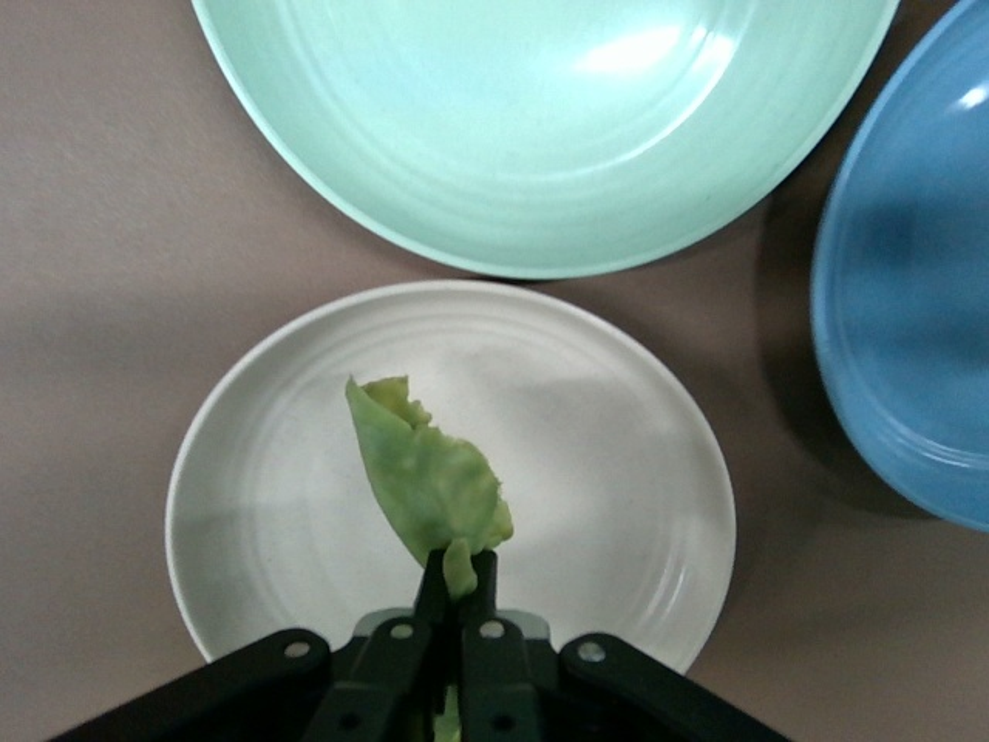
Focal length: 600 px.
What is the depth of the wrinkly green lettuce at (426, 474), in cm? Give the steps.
True span ≈ 5.0 cm
Edge pixels: (363, 386), (480, 550)
Span in the image = √((480 - 363)² + (550 - 386)²) = 201 px
Distance from the camera = focal length × true span / span in the image = 600 × 5.0 / 201 = 14.9 cm
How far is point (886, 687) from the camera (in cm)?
26.0
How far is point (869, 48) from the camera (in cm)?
16.1
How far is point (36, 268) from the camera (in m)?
0.202
